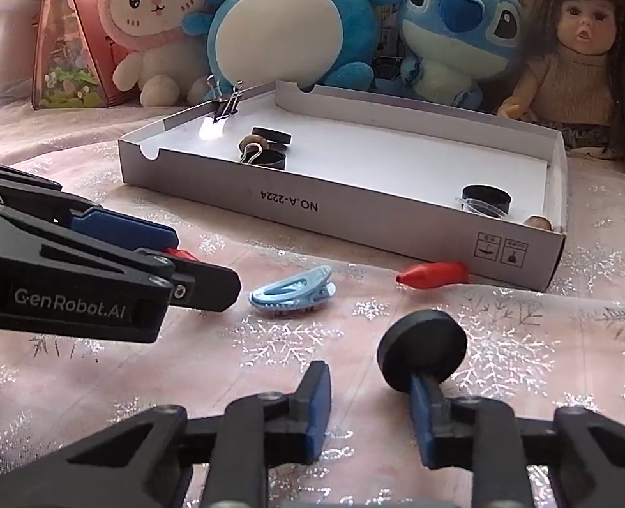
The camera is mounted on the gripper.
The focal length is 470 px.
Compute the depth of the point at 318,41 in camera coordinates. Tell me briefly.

It's roughly 0.467 m from the lens.

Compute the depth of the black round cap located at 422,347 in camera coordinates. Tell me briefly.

Roughly 0.137 m.

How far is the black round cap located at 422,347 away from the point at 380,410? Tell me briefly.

Roughly 0.037 m in a straight line.

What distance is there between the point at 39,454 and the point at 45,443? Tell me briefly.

Roughly 0.005 m in a straight line.

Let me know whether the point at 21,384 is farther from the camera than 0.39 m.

No.

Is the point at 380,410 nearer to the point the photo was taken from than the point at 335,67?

Yes.

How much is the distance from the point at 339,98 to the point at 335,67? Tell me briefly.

0.048 m

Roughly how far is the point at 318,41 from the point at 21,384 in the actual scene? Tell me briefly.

It's about 0.429 m.

